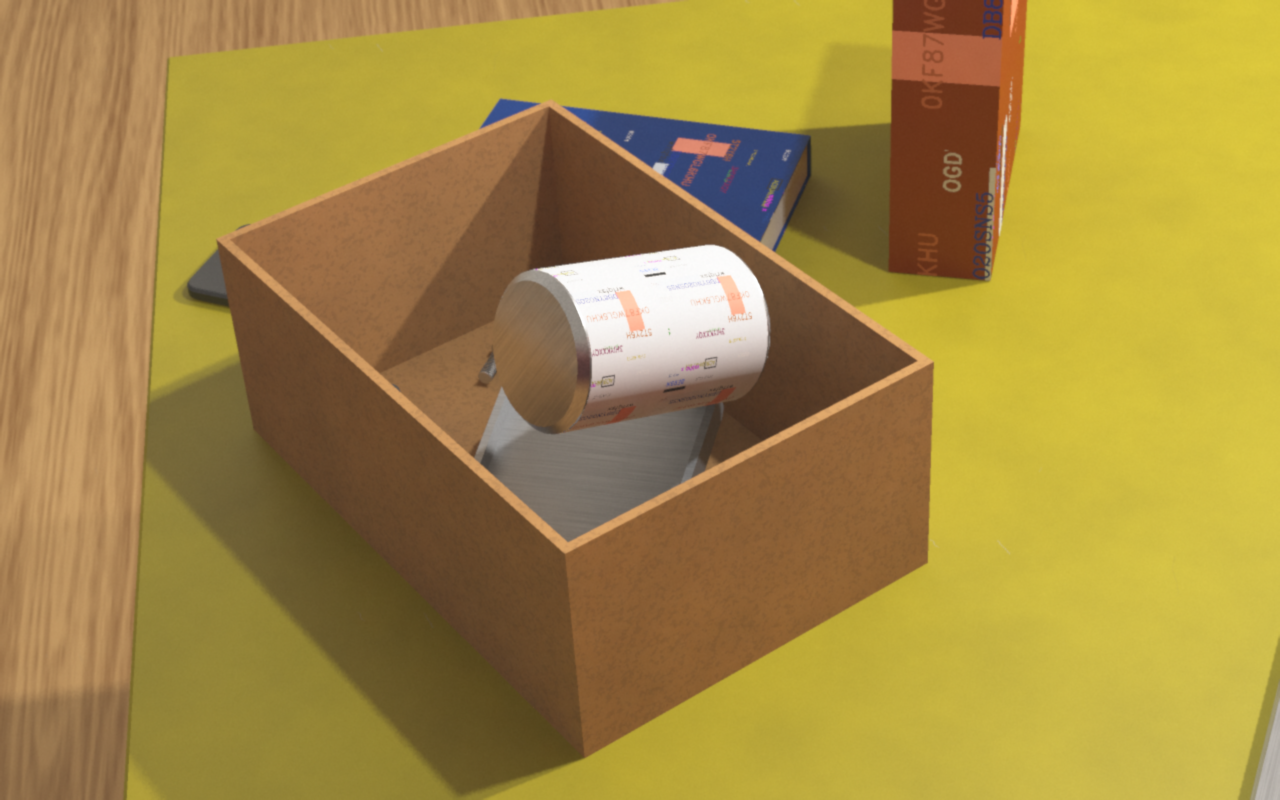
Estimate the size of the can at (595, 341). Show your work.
True span ≈ 12.7 cm
Edge pixels: (495, 361), (767, 309)
Apparent span = √((767 - 495)² + (361 - 309)²) = 277 px
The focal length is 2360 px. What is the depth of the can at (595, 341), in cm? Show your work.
Distance from the camera = focal length × true span / apparent span = 2360 × 12.7 / 277 = 108.2 cm
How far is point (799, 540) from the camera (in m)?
1.05
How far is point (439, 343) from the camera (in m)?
1.27
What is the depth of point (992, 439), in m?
1.19
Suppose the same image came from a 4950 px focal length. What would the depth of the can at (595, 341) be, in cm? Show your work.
Distance from the camera = focal length × true span / apparent span = 4950 × 12.7 / 277 = 226.9 cm
